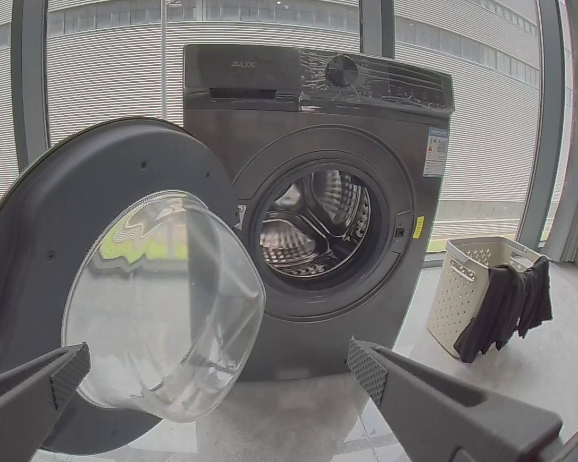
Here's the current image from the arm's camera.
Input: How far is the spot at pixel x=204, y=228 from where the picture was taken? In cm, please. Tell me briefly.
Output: In camera coordinates, the spot at pixel x=204, y=228 has a depth of 33.5 cm.
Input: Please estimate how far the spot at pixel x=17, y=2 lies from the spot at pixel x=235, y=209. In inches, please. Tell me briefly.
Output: Going straight from the spot at pixel x=17, y=2 to the spot at pixel x=235, y=209 covers 48.7 in.
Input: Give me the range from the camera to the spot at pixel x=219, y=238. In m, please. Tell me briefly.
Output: The spot at pixel x=219, y=238 is at a depth of 0.352 m.
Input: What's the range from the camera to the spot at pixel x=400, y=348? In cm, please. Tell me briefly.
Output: In this image, the depth of the spot at pixel x=400, y=348 is roughly 95.0 cm.
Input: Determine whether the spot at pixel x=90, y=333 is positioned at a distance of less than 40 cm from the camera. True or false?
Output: True.
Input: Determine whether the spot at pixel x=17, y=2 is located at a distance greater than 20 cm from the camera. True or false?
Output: True.
